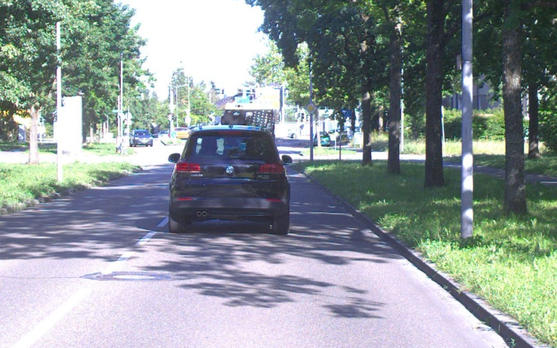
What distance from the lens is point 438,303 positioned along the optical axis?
15.3 metres

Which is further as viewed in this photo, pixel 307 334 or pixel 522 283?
pixel 522 283

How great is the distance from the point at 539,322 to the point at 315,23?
134 ft

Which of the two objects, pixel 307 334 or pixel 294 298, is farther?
pixel 294 298

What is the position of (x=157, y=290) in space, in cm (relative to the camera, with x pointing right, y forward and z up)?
(-121, 1598, -116)

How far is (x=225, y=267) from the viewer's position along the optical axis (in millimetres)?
19076

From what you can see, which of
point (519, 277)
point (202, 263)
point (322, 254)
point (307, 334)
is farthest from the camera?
point (322, 254)

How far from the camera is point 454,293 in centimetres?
1630

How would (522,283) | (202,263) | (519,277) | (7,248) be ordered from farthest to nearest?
1. (7,248)
2. (202,263)
3. (519,277)
4. (522,283)

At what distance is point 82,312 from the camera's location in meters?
13.9

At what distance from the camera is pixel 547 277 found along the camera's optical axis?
14995mm

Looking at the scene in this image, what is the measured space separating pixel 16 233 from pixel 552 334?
655 inches

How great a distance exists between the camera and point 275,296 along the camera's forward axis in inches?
616

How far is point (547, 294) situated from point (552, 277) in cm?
187

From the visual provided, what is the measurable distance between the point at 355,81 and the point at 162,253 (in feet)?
142

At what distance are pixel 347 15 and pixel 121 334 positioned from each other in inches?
1620

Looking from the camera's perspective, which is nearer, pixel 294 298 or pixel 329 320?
pixel 329 320

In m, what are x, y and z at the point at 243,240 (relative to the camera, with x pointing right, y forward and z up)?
(-0.53, 23.99, -0.99)

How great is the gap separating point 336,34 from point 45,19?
819 inches

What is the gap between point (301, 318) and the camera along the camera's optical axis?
1373cm

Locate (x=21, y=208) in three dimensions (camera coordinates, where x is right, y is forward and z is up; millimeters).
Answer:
(-5426, 33829, -716)

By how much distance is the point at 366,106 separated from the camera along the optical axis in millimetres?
64516

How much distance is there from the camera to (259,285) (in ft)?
55.1
